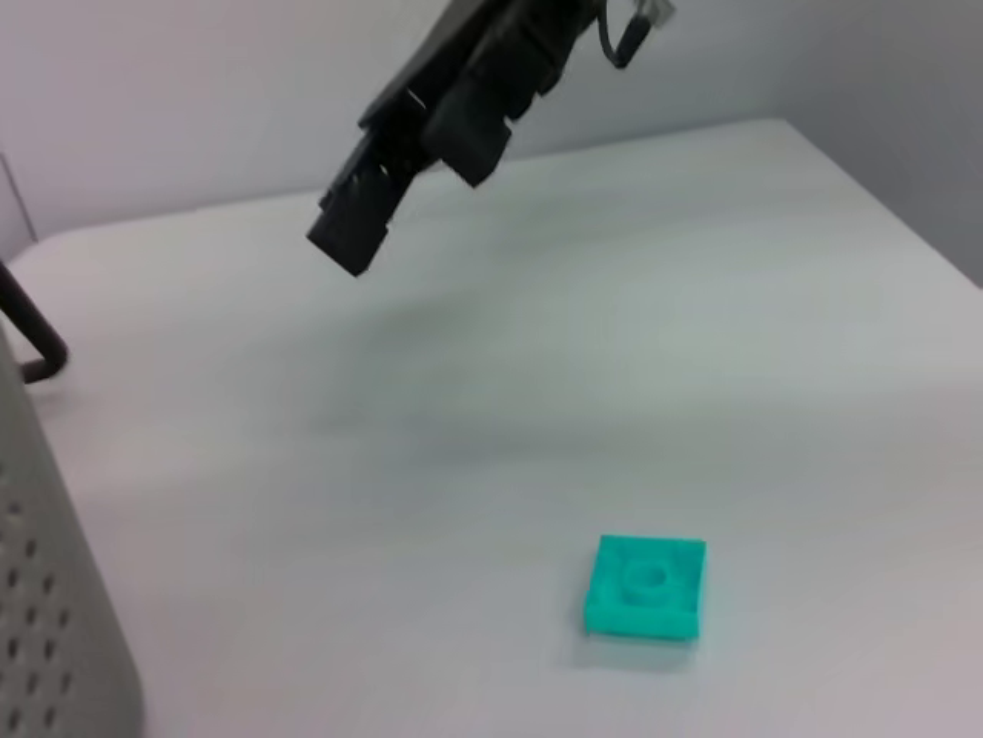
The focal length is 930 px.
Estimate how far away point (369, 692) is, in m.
0.261
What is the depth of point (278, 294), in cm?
54.8
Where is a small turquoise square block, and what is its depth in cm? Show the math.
Pixel: (647, 583)
Opposite edges: (592, 582), (701, 591)
Size in pixels = sqrt((701 - 592)**2 + (591 - 582)**2) = 109 px
Actual size ~ 3.0 cm
Depth = focal length * actual size / size in pixels = 930 * 3.0 / 109 = 25.6 cm
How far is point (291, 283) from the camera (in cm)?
56.0
